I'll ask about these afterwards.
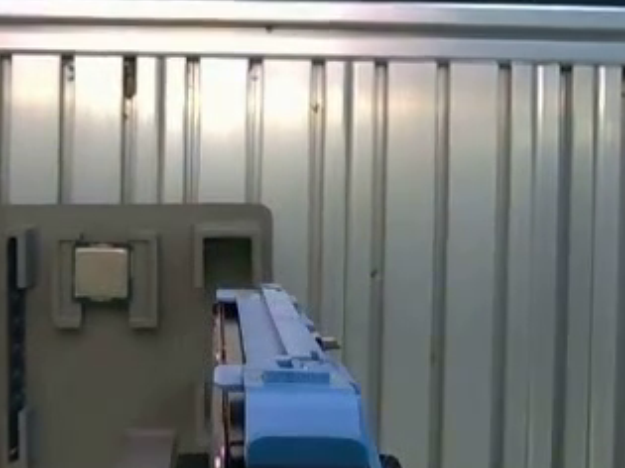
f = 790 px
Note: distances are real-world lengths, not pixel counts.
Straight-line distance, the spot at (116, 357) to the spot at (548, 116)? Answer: ~31.4 cm.
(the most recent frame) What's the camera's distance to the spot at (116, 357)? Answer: ~48.7 cm.
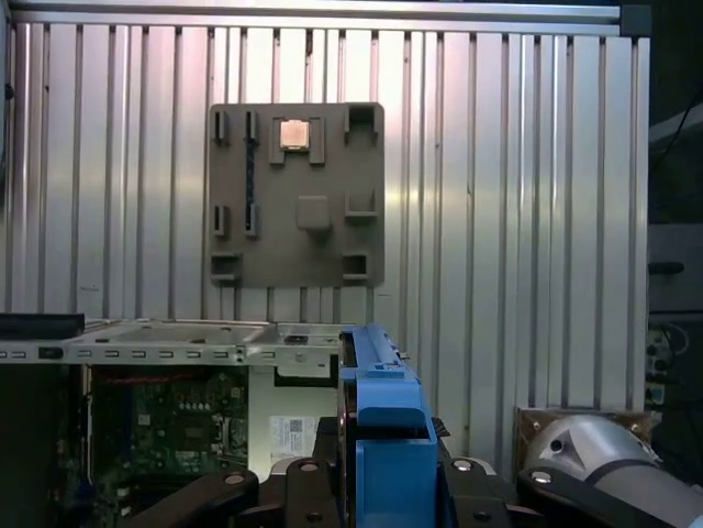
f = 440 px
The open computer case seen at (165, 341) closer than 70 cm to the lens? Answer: Yes.
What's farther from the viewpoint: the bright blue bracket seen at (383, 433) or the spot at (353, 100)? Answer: The spot at (353, 100).
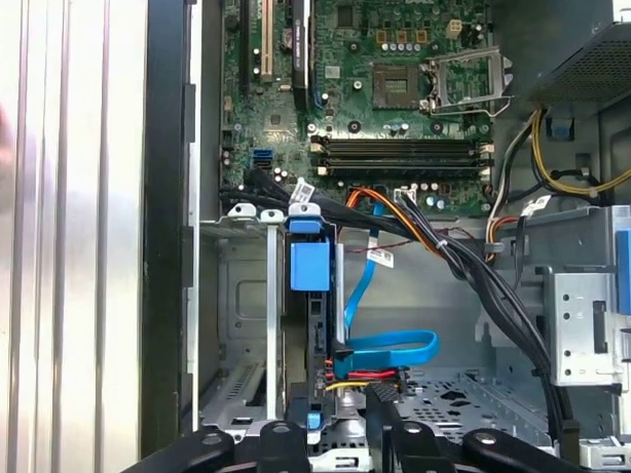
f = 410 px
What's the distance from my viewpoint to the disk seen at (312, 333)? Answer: ~22.5 cm.
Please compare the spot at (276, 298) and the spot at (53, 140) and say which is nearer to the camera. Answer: The spot at (276, 298).
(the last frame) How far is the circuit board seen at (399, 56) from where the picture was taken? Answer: ~37.7 cm.
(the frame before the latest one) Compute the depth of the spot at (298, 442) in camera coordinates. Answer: ~36.5 cm.
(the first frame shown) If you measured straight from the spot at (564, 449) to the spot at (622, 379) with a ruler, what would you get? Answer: ~5.8 cm.
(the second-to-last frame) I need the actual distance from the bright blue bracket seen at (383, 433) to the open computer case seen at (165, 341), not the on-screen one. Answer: ~30.2 cm.
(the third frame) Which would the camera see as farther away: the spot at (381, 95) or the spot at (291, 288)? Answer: The spot at (381, 95).
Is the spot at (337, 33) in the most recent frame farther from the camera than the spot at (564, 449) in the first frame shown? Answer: No.
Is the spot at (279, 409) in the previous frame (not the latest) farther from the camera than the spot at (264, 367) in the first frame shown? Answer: Yes.
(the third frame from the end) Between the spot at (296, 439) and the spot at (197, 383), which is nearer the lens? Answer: The spot at (296, 439).
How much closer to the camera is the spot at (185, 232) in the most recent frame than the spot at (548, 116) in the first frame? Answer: 30.6 cm.
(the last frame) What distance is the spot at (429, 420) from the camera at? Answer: ~27.7 cm.
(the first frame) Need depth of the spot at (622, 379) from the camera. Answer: ~53.0 cm.
